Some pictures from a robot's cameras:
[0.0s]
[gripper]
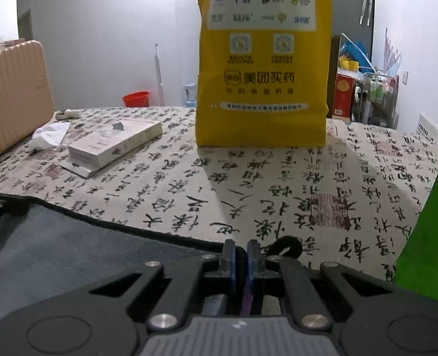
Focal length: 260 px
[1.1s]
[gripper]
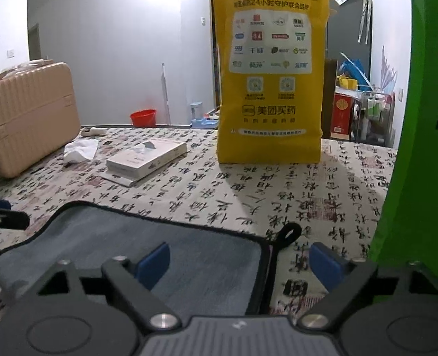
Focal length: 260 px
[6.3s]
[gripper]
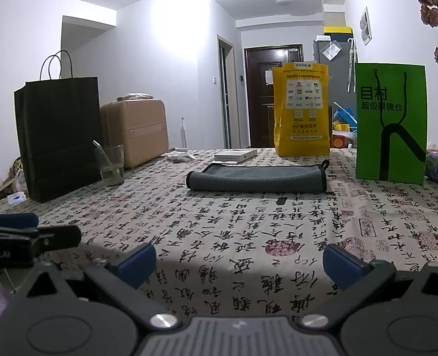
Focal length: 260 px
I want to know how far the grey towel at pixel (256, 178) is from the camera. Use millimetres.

510 mm.

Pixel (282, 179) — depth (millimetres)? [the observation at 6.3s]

490 mm.

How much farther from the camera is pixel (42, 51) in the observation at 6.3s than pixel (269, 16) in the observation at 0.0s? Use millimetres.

1930 mm.

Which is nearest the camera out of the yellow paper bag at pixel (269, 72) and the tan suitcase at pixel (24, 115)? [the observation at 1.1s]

The yellow paper bag.

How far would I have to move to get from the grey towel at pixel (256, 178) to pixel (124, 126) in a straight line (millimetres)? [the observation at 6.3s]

495 mm.

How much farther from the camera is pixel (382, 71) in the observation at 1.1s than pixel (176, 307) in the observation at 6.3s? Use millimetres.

1439 mm.

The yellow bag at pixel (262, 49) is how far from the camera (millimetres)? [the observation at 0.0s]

251 mm.

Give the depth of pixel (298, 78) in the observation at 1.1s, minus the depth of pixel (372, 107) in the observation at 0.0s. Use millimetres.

-1188 mm.

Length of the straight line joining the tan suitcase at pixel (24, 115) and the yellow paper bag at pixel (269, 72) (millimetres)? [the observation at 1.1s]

550 mm.

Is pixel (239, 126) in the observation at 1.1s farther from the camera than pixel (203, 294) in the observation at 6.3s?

Yes.

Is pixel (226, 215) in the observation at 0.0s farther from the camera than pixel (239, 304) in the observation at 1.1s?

Yes.

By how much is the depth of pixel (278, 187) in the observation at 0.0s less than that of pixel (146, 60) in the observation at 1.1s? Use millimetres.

2420 mm.

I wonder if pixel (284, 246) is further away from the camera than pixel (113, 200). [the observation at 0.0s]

No.

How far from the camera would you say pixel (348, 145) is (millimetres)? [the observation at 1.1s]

497 mm.

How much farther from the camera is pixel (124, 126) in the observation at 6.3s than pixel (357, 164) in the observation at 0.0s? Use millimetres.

488 mm.

